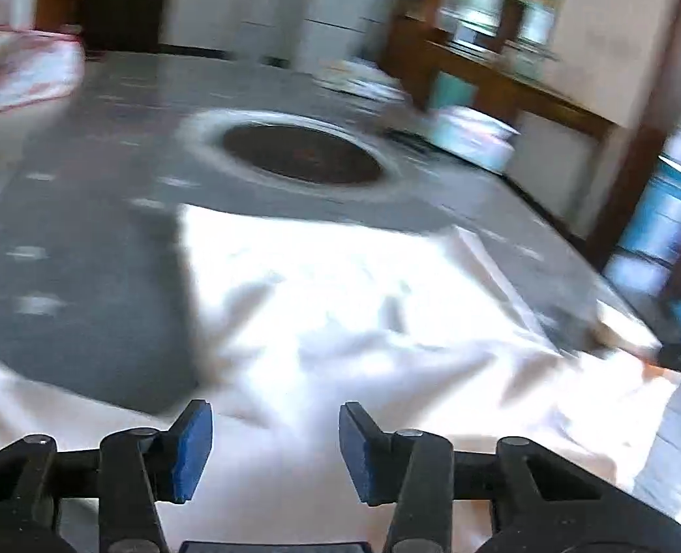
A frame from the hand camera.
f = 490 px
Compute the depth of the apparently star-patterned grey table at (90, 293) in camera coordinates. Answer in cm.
29 cm
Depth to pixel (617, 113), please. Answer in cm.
203 cm
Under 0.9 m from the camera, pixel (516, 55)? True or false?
False
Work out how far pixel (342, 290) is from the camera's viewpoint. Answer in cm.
36 cm
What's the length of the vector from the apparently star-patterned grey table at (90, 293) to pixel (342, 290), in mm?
180 mm
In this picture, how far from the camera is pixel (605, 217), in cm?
215 cm
